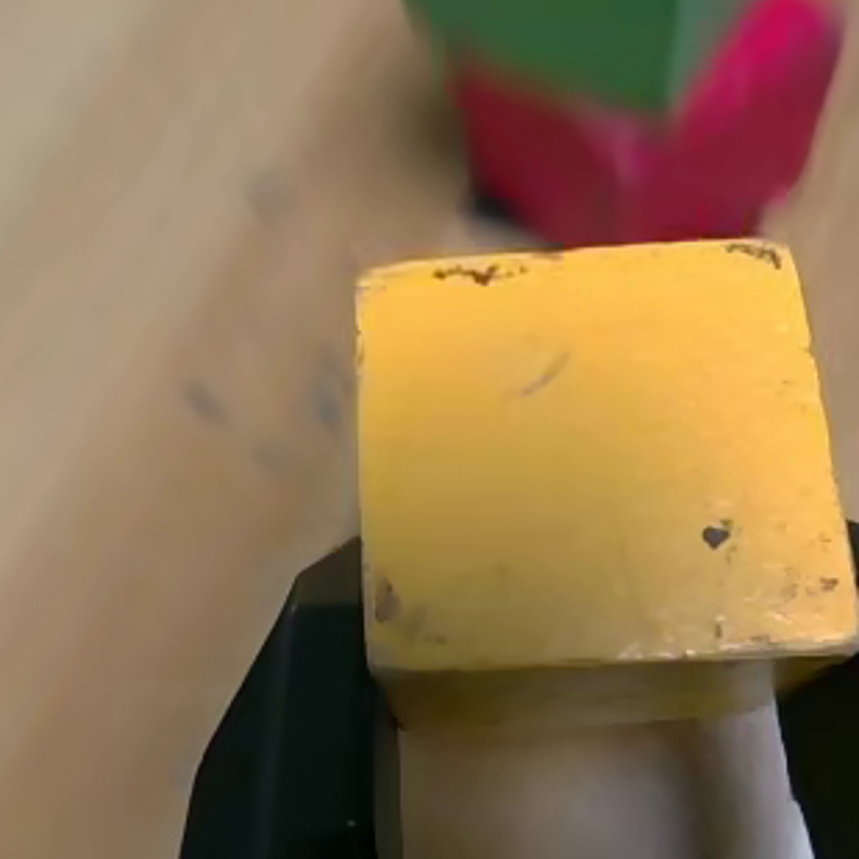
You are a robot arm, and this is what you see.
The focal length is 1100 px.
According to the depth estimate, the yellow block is 4 inches from the camera.
